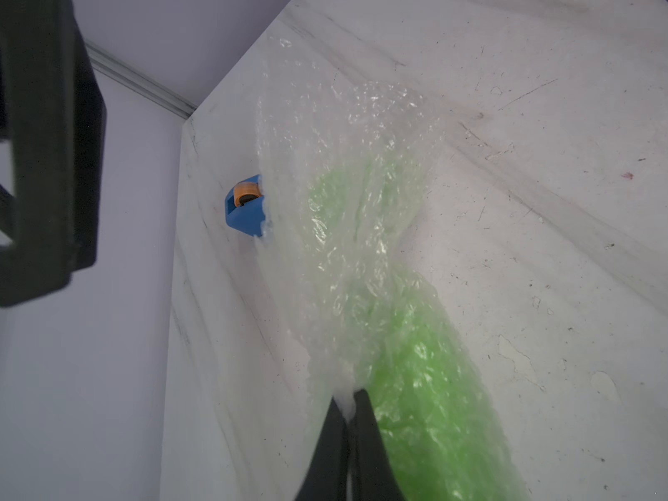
Operator: Looking at this photo, what's the depth of the point at (368, 65)? Tell me briefly.
Robot: The point at (368, 65) is at a depth of 13.8 inches.
Operator: Depth-wise, how much farther is the point at (466, 255) than the point at (556, 242)? Use a full sentence.
Robot: The front-to-back separation from the point at (556, 242) back to the point at (466, 255) is 1.5 inches.
Operator: Give the 3D distance separating the point at (126, 447) and the point at (507, 17). Use a full sentence.
Robot: Taking depth into account, the point at (126, 447) and the point at (507, 17) are 28.0 inches apart.
Operator: Work out how far the point at (126, 447) is from the camera's viewpoint. Use a full sentence.
Robot: From the lens, the point at (126, 447) is about 18.0 inches away.
Operator: Checking: how far is the point at (368, 65) from the point at (466, 255)? Use a full sentence.
Robot: The point at (368, 65) and the point at (466, 255) are 10.3 inches apart.
Operator: When you look at this picture and think about how far things are from the camera, which would you say is nearer, the point at (507, 17) or the point at (209, 79)? Use a full sentence.
Robot: Between the point at (507, 17) and the point at (209, 79), the lens is nearest to the point at (507, 17).
Operator: Say the depth of the point at (150, 214). Use a full sentence.
Robot: The image puts the point at (150, 214) at a depth of 23.5 inches.
